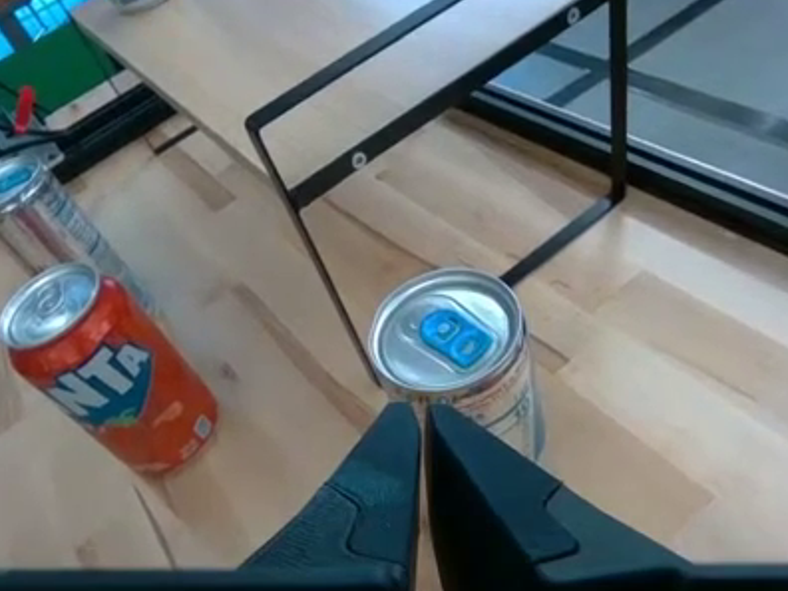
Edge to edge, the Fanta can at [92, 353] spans 60mm.
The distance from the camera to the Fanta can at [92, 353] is 304mm.
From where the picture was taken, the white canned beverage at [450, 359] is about 203mm away.
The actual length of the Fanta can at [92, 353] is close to 129mm.
